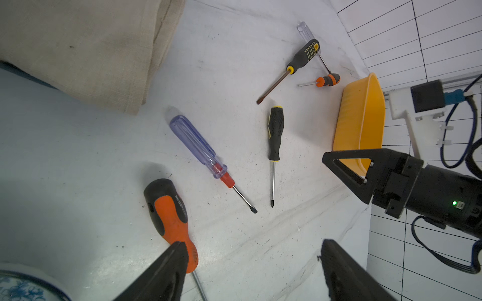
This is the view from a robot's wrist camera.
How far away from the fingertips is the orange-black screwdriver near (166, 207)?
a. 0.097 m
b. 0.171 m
a. 0.097 m
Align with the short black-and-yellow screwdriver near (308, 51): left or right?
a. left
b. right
b. right
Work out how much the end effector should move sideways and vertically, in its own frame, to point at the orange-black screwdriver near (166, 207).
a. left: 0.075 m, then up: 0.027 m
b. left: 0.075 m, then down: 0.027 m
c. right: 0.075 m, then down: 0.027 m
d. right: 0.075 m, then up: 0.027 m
b. left: 0.075 m, then down: 0.027 m
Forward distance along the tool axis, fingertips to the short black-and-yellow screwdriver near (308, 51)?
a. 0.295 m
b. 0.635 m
a. 0.295 m
